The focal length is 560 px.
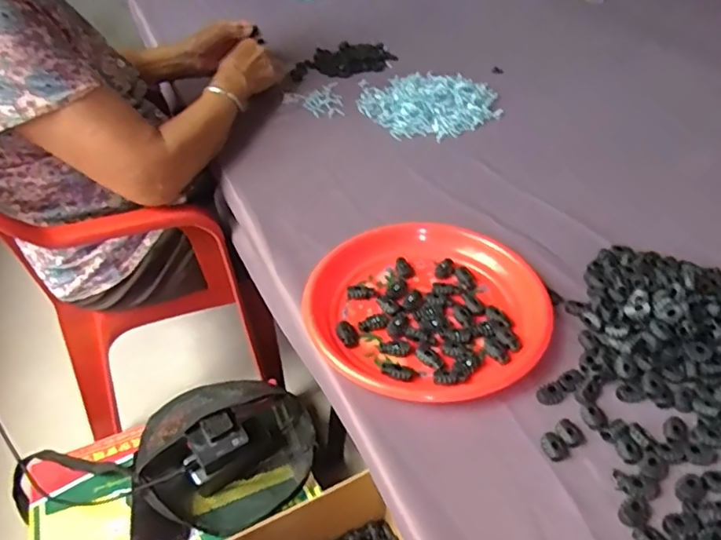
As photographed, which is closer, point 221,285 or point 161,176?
point 161,176

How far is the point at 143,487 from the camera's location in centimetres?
86.9

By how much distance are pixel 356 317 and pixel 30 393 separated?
55.16 inches

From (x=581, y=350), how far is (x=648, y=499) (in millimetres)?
141

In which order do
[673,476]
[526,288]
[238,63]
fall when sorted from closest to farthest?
[673,476] → [526,288] → [238,63]

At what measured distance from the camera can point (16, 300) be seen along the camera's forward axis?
157.3cm

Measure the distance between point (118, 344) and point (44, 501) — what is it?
0.464m

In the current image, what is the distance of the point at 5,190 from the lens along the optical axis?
2.453 feet

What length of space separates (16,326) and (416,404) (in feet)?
4.927

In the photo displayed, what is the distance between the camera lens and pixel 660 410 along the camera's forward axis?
0.469m

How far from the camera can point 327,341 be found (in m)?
0.528

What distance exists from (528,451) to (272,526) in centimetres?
47.7

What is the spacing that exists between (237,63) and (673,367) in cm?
71.8

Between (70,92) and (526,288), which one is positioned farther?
(70,92)

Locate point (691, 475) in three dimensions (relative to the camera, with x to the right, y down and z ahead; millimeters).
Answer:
(248, 154, 423)

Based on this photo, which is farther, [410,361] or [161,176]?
[161,176]

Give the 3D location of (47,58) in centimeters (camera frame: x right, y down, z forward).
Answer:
(-35.4, -23.9, 63.8)

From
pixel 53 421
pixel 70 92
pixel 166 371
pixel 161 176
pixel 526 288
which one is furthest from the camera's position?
pixel 53 421

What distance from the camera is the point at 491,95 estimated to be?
899 mm

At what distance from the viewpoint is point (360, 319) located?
55.7 centimetres

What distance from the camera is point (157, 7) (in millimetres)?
1348

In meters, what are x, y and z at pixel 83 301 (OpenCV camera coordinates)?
(-0.422, 0.047, 0.862)

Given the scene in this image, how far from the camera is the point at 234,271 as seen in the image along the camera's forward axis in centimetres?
85.1
